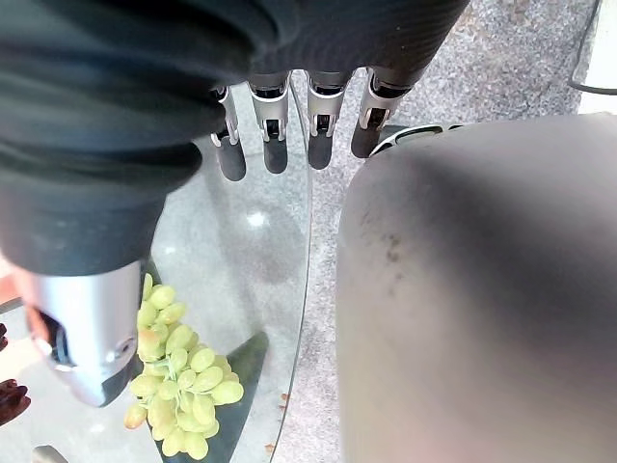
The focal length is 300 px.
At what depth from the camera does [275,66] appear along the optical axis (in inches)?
2.57

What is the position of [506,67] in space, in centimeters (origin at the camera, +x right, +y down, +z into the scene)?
(37.4, -31.4, 53.8)

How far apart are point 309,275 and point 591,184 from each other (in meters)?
0.67

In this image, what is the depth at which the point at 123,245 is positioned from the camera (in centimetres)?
6.6

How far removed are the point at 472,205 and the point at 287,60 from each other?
62 millimetres

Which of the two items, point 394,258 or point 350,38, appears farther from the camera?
point 394,258

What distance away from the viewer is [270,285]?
30.69 inches

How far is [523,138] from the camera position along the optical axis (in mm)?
105

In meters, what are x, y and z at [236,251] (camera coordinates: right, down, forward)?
(-0.147, 0.015, 0.776)

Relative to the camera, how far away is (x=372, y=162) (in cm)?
13.8

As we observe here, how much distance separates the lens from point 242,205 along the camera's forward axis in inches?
28.97

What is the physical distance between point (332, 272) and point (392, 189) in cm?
62.6

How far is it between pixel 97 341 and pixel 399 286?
0.09m

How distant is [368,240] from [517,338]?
0.05 meters

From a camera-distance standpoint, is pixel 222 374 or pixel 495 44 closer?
pixel 222 374

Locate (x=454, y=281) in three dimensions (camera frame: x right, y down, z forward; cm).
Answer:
(4.0, 0.9, 7.6)

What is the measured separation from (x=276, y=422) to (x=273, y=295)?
1.337ft

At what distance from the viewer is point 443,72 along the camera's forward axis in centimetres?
56.4

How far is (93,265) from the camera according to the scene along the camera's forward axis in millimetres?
67

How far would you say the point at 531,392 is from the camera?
57 mm

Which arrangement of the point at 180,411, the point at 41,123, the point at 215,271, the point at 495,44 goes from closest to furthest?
the point at 41,123 < the point at 180,411 < the point at 495,44 < the point at 215,271

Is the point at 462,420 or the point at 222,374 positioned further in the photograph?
the point at 222,374

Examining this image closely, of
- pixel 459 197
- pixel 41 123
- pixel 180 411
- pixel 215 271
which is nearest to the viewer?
pixel 41 123
